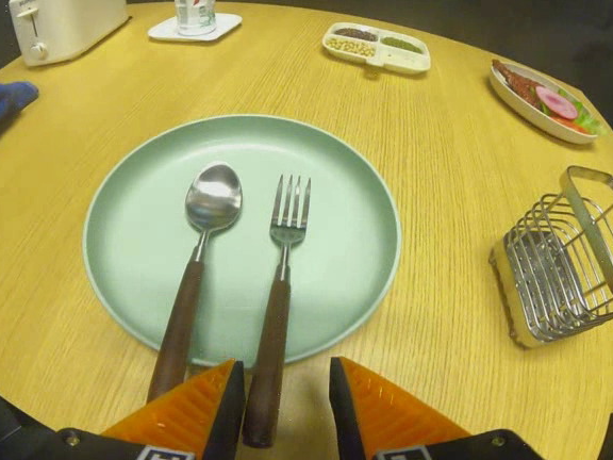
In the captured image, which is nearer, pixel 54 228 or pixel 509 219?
pixel 54 228

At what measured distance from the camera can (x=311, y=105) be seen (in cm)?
34.2

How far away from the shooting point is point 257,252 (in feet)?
0.725

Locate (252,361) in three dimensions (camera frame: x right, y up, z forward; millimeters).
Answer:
(-28, -81, 173)

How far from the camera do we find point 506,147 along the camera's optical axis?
1.119 feet

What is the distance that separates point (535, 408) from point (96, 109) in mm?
506

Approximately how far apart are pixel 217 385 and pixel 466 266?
192 mm

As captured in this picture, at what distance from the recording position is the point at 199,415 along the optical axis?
9.6 centimetres

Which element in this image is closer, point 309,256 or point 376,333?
point 376,333

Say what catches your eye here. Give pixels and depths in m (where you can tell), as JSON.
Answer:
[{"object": "green plate", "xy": [149, 245], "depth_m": 0.213}, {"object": "fork", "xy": [278, 299]}, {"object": "round wooden table", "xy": [42, 255], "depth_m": 0.199}]

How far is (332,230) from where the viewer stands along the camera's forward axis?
0.237 m

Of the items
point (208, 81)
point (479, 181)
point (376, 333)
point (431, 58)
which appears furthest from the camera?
point (431, 58)

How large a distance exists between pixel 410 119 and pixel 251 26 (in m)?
0.359

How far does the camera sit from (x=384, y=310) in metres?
0.206

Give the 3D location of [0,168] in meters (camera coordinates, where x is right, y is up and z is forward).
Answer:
(-0.310, 0.072, 0.248)

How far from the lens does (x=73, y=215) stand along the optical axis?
225 millimetres

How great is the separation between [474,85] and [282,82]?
0.290m

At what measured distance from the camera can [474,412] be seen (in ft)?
0.543
